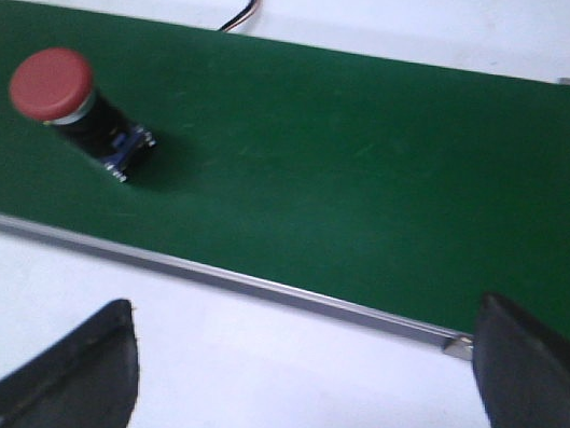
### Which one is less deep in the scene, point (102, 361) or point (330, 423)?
point (102, 361)

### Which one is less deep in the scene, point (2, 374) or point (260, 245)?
point (260, 245)

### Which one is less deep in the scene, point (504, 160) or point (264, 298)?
point (504, 160)

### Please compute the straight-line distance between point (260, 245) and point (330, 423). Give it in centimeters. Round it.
12 cm

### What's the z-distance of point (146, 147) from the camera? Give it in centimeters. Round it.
30 cm

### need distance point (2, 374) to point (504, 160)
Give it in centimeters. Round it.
33 cm

